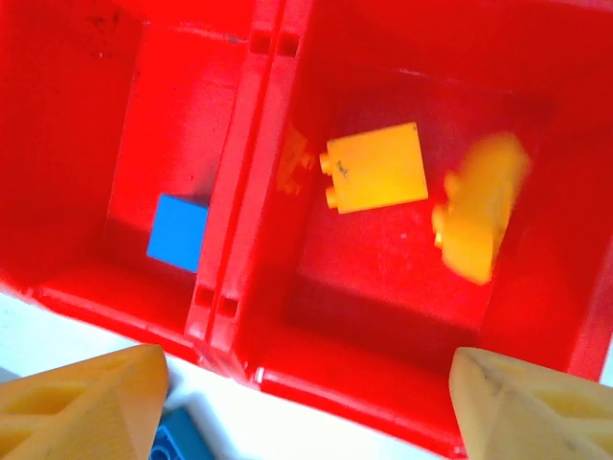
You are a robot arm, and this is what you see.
gripper to the yellow-orange lego located at (x=375, y=167) move?? left right up down fwd back -> right by 2.8 centimeters, up by 2.5 centimeters and forward by 8.5 centimeters
how far do I still have to push forward to be even with the blue lego located at (x=177, y=234) -> 9.2 centimeters
For alignment with the blue lego located at (x=177, y=234), is a left correction of the hand required? Return a boolean. -> true
